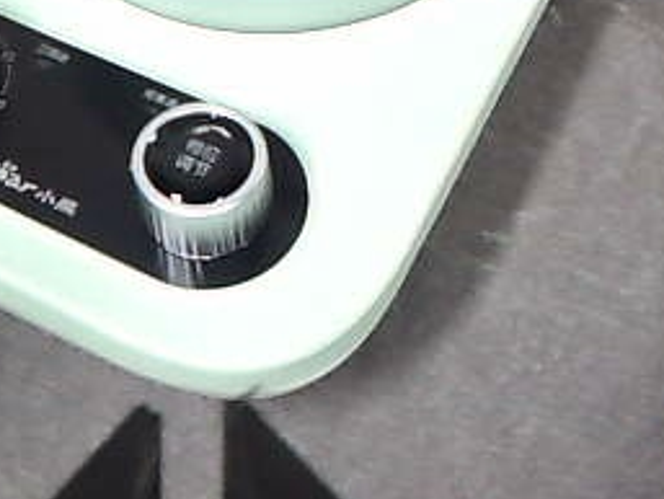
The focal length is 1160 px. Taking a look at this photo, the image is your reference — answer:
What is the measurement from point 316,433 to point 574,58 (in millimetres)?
152

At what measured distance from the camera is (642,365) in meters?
0.34

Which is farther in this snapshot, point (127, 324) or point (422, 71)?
point (422, 71)

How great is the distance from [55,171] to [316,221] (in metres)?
0.07

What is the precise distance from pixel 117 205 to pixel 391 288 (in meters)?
0.07

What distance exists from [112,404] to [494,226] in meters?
0.12

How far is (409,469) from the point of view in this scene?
318 millimetres

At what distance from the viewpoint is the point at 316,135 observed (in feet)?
0.99

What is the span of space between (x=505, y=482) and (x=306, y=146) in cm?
10.2

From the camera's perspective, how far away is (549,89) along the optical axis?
0.38 m

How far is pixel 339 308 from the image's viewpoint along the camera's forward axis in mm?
278

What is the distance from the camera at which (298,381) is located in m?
0.28

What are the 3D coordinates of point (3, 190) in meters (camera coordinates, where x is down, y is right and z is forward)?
(-0.015, -0.083, 0.289)

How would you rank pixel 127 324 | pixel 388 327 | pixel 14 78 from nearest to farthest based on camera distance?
pixel 127 324 → pixel 14 78 → pixel 388 327

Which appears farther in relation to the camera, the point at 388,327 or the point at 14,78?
the point at 388,327

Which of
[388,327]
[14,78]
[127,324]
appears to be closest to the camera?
[127,324]

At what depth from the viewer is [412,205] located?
0.959ft

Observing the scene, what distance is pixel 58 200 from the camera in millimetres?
288

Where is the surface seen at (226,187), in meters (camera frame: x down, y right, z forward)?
(-0.014, -0.025, 0.271)

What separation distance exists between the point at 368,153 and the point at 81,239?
2.99 inches

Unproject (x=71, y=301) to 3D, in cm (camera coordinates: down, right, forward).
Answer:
(1.3, -6.3, 27.7)

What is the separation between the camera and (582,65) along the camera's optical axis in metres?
0.38
